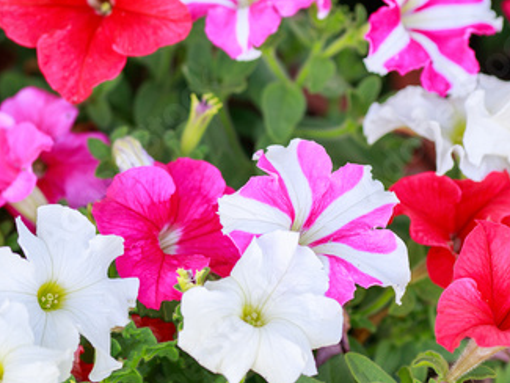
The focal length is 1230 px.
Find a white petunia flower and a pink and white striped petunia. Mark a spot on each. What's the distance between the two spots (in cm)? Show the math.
White petunia flower: pixel (60, 284), depth ≈ 42.8 cm
Pink and white striped petunia: pixel (322, 217), depth ≈ 43.9 cm
Difference in the image plane ≈ 9.5 cm
Depth difference = 43.9 - 42.8 = 1.1 cm
Distance = sqrt(difference in the image plane^2 + depth difference^2) = sqrt(9.5^2 + 1.1^2) = 9.6 cm
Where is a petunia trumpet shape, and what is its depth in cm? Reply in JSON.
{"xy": [91, 0], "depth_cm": 50.1}
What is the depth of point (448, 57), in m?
0.486
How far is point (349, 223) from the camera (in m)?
0.435
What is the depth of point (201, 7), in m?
0.490
